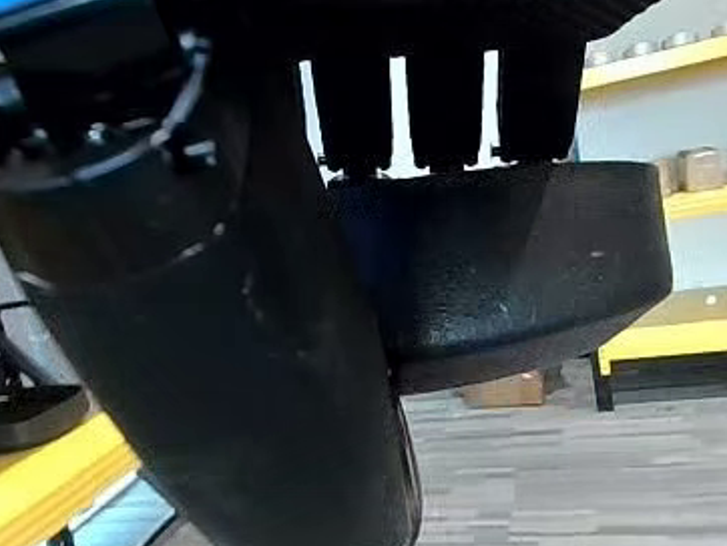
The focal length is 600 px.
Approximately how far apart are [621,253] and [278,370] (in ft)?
0.21

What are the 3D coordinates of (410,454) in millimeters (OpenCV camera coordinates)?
(7, 26, 87)

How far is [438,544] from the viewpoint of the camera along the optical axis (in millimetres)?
1385

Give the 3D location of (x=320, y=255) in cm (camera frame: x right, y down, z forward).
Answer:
(-0.5, -0.2, 6.5)

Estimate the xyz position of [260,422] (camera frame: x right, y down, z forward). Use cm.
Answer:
(-1.1, 1.6, 6.5)

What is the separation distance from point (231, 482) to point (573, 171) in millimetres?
69

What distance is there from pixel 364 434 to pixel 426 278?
2.3 cm

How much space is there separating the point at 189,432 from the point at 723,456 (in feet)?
5.53

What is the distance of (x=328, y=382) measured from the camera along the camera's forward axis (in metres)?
0.07

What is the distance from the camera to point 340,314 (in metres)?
0.07

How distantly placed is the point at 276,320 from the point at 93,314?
0.02m

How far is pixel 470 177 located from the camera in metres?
0.09

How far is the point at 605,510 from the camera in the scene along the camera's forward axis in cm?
135.7

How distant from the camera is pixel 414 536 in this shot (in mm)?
97

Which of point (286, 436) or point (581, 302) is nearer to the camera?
point (286, 436)

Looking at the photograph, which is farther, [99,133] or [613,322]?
[613,322]

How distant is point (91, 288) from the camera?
56 millimetres

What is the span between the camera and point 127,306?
5.7 cm

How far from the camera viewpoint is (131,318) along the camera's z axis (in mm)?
57
